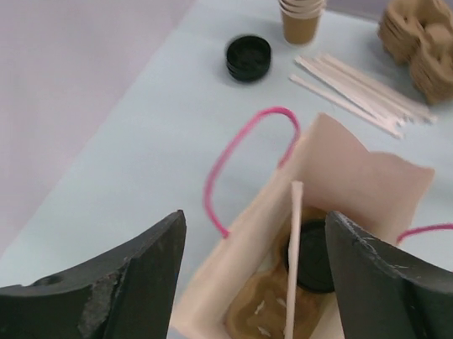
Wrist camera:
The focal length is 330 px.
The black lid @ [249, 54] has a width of 0.09 m.
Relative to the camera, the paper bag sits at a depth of 0.32 m.
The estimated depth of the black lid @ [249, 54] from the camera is 0.65 m.
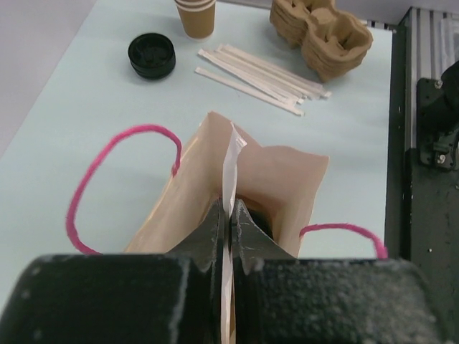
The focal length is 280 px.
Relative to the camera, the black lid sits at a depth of 0.58 m.
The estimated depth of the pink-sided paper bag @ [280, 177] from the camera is 0.29 m.
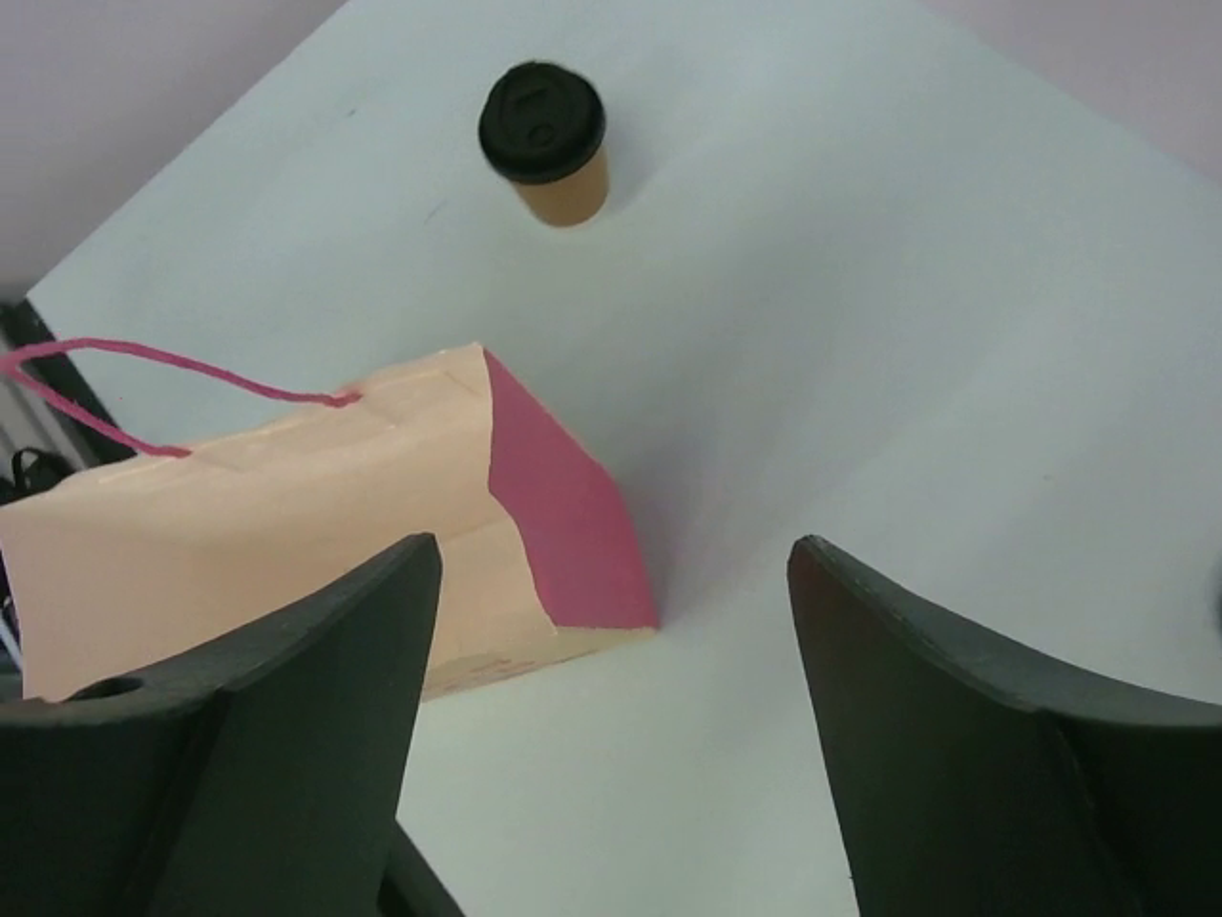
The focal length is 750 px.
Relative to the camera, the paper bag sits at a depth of 0.31 m.
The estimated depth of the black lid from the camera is 0.50 m.
